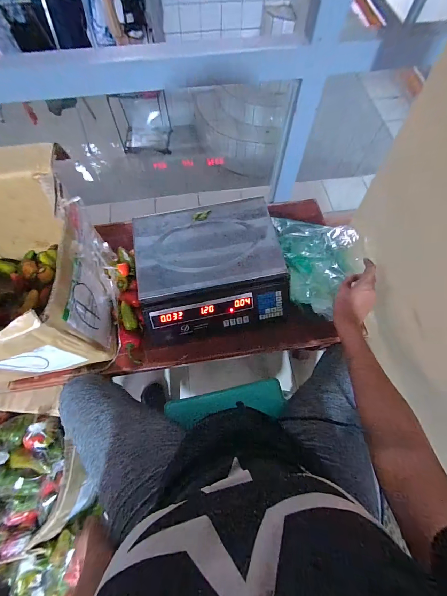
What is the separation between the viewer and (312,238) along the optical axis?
0.677 metres

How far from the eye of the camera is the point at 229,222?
654mm

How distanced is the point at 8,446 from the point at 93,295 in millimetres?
409

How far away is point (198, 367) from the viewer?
1008mm

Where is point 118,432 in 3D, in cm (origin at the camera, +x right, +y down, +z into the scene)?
(-19.7, 25.1, 50.0)

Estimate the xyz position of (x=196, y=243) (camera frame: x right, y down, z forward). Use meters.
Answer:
(-0.063, -0.128, 0.631)

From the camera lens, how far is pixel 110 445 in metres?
0.488

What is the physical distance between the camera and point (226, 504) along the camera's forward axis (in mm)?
249

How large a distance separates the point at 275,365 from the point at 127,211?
37.78 inches

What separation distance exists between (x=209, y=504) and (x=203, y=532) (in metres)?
0.025

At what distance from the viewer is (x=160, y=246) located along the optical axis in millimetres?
630

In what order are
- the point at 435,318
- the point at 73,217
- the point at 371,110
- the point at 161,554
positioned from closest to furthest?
the point at 161,554
the point at 435,318
the point at 73,217
the point at 371,110

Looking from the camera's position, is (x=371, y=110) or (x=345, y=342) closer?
(x=345, y=342)

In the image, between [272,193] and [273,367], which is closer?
[272,193]

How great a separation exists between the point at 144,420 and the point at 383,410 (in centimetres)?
42.7

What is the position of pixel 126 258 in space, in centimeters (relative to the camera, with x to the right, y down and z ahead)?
(-23.5, -9.5, 64.6)

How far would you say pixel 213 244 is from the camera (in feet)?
2.058

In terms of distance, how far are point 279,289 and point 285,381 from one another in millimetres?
538

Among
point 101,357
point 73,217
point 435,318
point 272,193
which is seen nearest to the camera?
point 435,318

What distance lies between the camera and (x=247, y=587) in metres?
0.191

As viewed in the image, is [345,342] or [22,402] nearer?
[345,342]

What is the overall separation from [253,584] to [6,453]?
0.676 meters

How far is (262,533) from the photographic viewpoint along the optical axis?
220 mm
